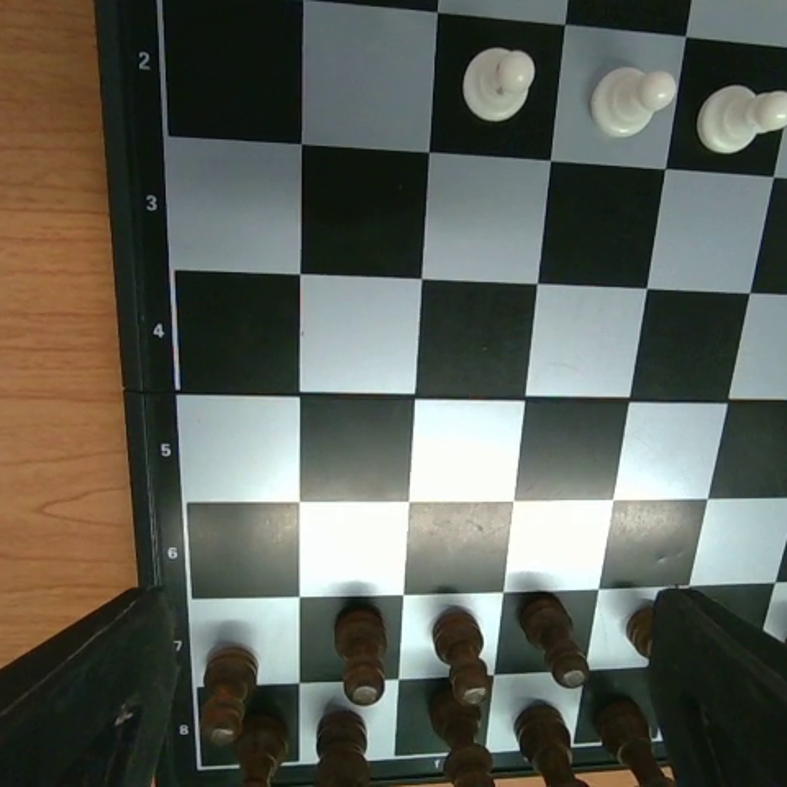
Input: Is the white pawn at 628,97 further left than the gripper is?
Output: No
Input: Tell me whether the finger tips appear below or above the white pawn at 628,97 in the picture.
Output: Below
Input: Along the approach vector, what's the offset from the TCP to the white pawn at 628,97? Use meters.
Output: 0.099 meters
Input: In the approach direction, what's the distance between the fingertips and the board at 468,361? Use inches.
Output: 3.7 inches
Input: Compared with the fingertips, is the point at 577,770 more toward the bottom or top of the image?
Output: Bottom
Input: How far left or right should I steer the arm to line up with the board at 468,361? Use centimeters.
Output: 1.5 centimeters to the right
